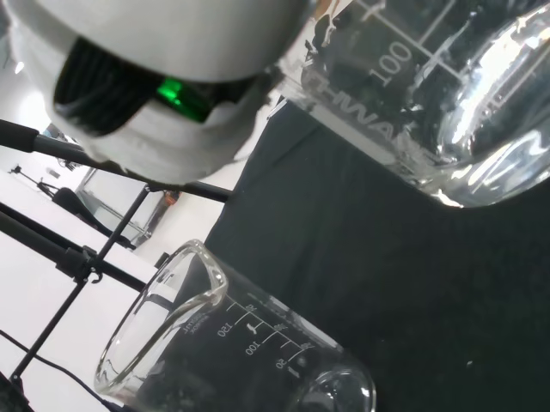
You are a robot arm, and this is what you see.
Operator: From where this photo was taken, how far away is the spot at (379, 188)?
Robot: Somewhere near 34.1 cm.
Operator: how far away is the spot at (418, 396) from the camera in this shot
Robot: I'd say 20.4 cm.
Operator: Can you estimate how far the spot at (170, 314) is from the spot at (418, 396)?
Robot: Close to 10.0 cm.
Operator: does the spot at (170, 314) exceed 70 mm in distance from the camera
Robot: yes
